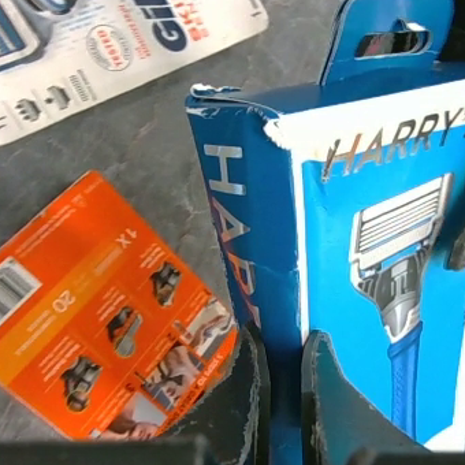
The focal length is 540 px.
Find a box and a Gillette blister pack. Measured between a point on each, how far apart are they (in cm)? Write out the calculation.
Box: pixel (86, 319), depth ≈ 24.6 cm
Gillette blister pack: pixel (86, 22), depth ≈ 26.6 cm
Difference in the image plane ≈ 14.7 cm
Depth difference = 26.6 − 24.6 = 2.0 cm
Distance = √(difference in the image plane² + depth difference²) = √(14.7² + 2.0²) = 14.8 cm
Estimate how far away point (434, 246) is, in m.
0.175
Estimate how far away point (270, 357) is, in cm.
11.8
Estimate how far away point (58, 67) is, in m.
0.255
